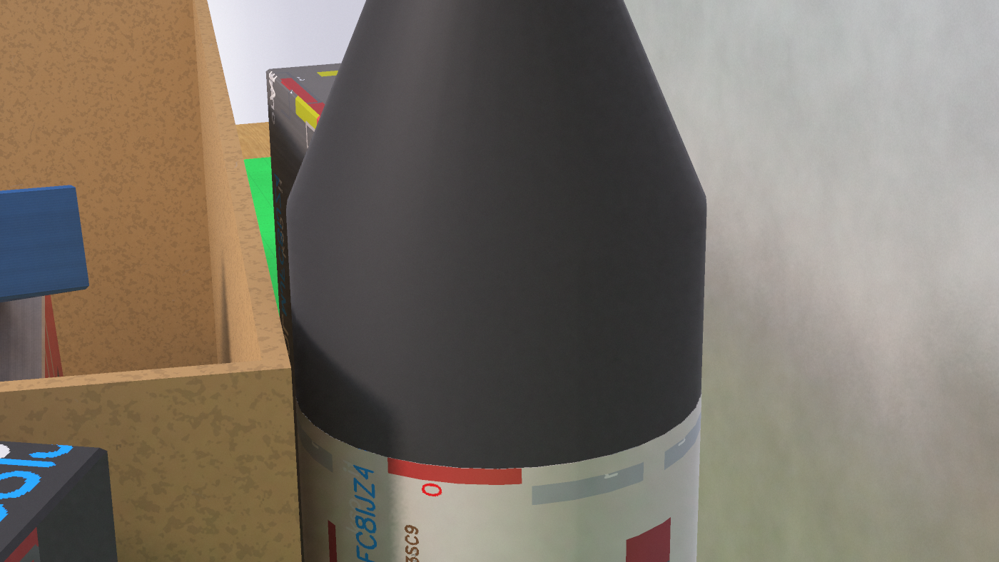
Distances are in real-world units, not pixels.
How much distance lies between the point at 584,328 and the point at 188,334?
42.9cm

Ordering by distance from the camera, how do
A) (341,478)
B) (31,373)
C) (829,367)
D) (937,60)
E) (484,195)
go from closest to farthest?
(484,195), (341,478), (31,373), (937,60), (829,367)

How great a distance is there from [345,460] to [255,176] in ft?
2.42

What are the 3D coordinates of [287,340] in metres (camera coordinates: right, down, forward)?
(-0.062, 0.018, 0.501)

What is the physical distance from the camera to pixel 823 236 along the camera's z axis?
2.578 ft

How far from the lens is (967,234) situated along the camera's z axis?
67.1cm

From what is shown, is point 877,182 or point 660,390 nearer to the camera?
point 660,390

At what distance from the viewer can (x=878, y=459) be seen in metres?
0.76

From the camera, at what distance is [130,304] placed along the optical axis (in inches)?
26.65

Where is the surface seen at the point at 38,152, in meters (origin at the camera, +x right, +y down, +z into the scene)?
(-0.176, -0.049, 0.651)

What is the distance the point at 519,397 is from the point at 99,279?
0.42m

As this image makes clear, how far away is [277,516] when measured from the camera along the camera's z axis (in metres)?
0.28

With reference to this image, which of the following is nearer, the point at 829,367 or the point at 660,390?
the point at 660,390

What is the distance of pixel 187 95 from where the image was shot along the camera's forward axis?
2.148 feet

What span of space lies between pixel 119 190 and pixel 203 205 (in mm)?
32

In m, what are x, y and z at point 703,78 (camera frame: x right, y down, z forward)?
(0.107, -0.106, 0.893)

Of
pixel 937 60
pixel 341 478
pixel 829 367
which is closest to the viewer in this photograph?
pixel 341 478

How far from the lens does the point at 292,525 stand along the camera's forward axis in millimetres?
285

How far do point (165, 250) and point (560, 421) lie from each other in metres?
0.41

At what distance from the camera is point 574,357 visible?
281mm

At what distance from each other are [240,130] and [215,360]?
431.4 cm

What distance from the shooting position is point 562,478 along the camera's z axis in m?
0.29
